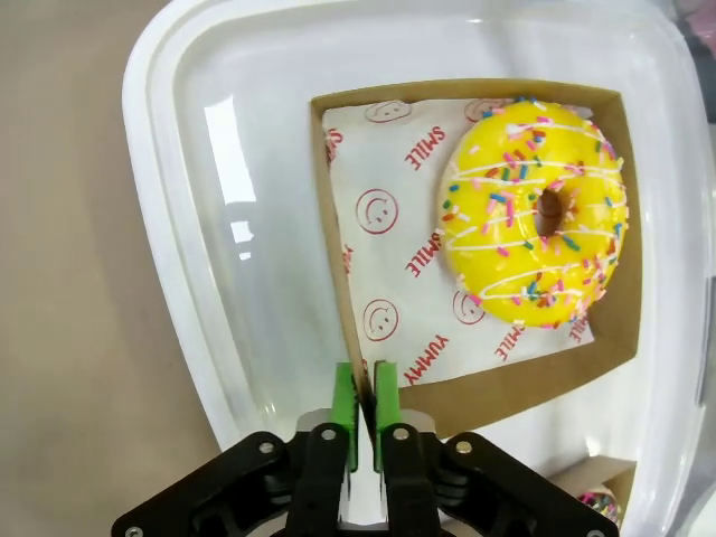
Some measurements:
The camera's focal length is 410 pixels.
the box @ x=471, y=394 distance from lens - 16.4 centimeters
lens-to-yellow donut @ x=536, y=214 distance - 14.2 centimeters
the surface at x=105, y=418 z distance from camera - 15.1 centimeters
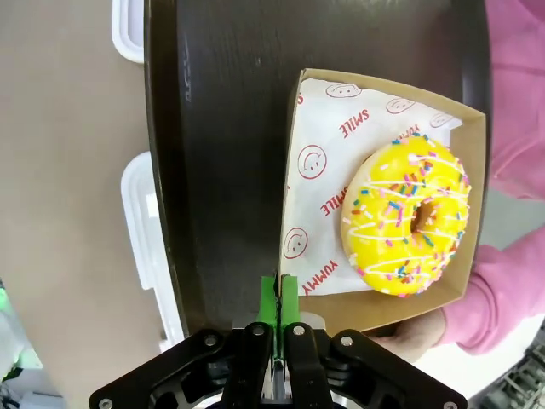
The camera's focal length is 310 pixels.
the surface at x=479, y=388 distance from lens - 99.3 centimeters
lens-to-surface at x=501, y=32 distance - 30.1 centimeters
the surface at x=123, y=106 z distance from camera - 33.2 centimeters
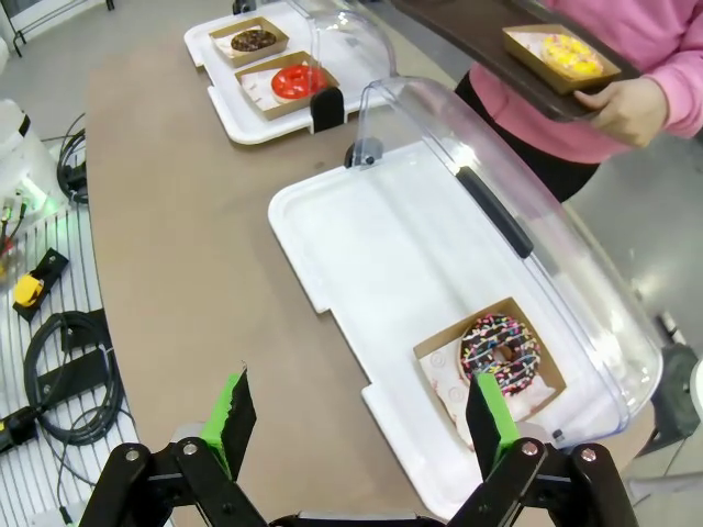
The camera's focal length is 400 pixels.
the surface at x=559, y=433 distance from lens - 36.9 centimeters
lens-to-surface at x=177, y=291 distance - 47.2 centimeters
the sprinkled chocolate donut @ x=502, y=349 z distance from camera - 41.0 centimeters
